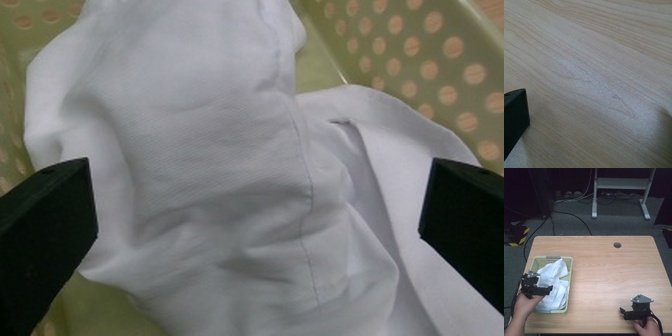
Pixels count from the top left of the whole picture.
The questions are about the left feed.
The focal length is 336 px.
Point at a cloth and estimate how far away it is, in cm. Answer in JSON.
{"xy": [220, 167], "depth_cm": 11.5}
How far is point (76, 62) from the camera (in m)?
0.15
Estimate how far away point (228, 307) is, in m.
0.13
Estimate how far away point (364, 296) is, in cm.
12.2
